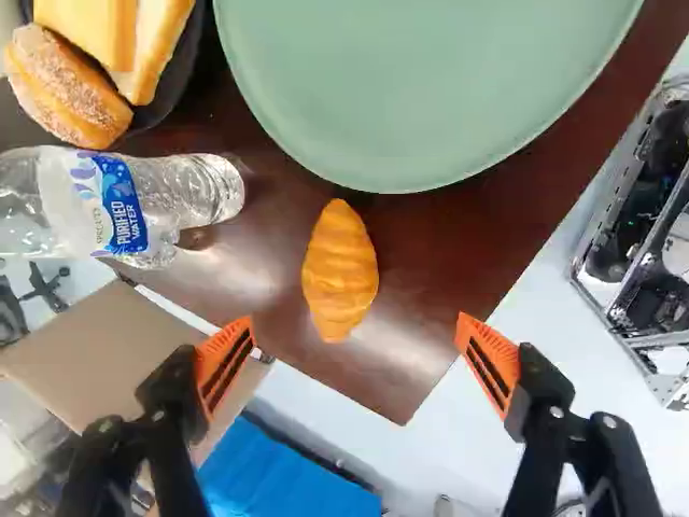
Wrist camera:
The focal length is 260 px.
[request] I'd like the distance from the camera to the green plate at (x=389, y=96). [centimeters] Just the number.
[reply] 17.3
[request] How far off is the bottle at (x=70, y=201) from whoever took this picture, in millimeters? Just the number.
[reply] 137
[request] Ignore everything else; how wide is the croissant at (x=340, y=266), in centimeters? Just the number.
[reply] 6.4
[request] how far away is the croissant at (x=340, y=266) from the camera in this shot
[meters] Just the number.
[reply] 0.206
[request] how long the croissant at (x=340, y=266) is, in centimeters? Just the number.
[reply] 12.4
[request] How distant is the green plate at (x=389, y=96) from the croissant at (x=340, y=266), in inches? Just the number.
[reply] 4.9
